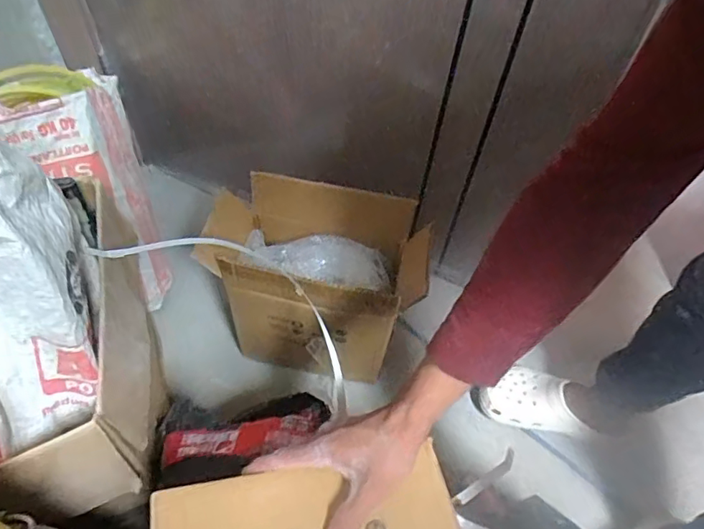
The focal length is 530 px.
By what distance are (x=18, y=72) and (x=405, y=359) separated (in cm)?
87.3

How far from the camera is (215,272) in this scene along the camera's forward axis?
2.547 ft

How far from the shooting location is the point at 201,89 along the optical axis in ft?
3.975

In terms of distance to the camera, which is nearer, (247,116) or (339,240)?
(339,240)

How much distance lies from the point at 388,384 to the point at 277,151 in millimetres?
721

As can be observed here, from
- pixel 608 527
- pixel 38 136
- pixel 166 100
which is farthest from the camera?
pixel 166 100

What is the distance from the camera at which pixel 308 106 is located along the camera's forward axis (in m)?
1.338

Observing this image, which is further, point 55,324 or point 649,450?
point 649,450

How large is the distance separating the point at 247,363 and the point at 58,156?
507mm

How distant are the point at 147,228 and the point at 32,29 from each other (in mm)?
401

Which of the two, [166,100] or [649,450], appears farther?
[166,100]

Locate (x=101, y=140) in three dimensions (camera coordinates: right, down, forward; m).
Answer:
(-0.430, -0.212, 0.877)

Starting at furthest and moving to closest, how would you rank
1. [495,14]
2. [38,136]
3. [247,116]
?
[247,116]
[38,136]
[495,14]

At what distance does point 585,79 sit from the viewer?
2.226 feet

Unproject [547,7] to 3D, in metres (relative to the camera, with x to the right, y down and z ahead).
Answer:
(0.229, -0.303, 0.651)

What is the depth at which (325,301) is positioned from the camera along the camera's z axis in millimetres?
730

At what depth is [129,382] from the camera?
0.628 metres

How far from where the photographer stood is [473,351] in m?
0.438

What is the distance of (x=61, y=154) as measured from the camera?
830 millimetres

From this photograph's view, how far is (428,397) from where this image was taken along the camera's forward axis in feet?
1.485

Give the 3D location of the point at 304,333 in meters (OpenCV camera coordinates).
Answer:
(-0.079, 0.113, 0.859)

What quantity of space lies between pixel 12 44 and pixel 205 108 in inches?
16.68

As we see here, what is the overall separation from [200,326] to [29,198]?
0.644 m
